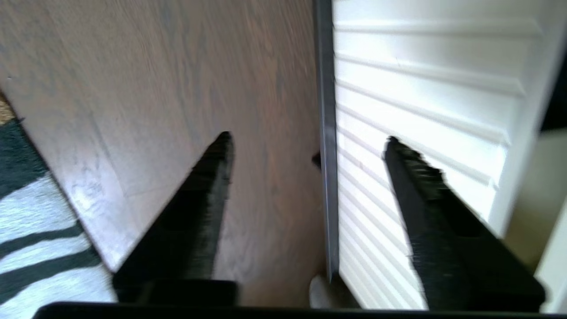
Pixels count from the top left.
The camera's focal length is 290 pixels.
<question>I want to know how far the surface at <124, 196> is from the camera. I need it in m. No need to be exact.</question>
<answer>~0.50 m</answer>
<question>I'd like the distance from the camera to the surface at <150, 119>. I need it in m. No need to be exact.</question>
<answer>~0.47 m</answer>
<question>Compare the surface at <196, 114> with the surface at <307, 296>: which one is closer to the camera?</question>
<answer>The surface at <196, 114></answer>
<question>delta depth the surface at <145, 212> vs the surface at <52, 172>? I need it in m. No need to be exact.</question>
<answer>~0.08 m</answer>
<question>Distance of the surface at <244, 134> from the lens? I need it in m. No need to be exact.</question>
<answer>~0.54 m</answer>
